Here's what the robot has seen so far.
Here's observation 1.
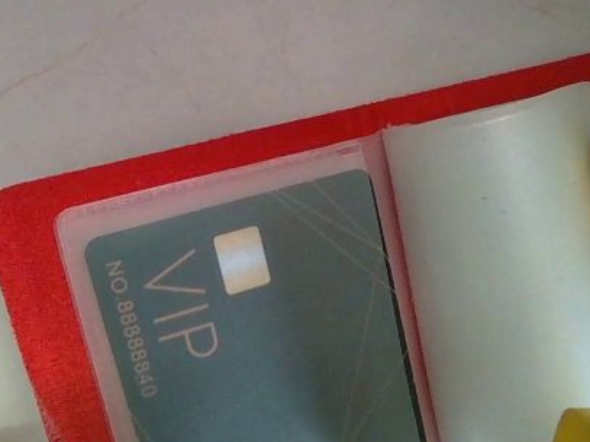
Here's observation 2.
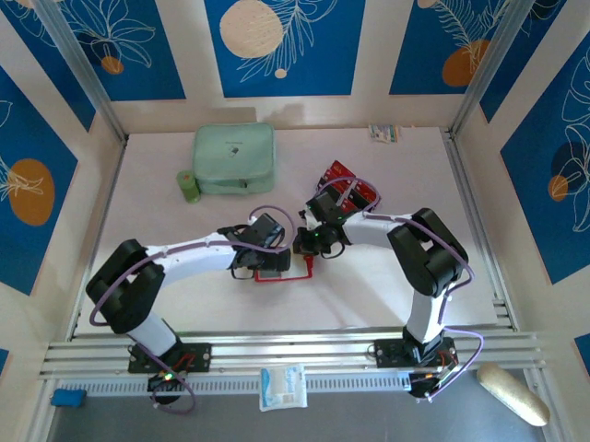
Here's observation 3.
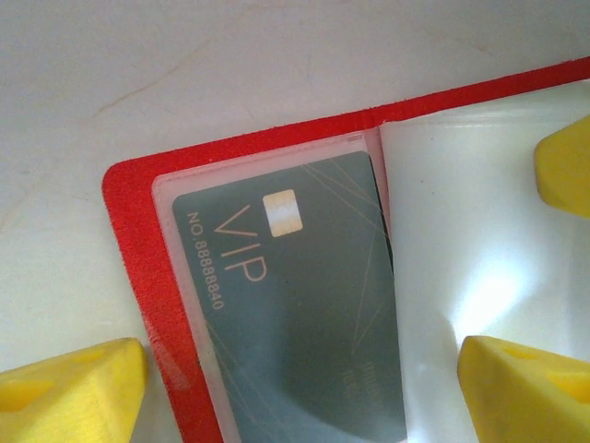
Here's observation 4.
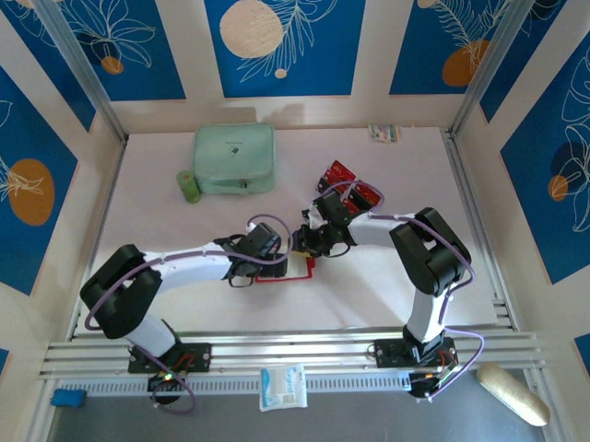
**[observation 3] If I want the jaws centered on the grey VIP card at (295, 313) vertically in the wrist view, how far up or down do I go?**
0.4 cm up.

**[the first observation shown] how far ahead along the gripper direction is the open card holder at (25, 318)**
1.3 cm.

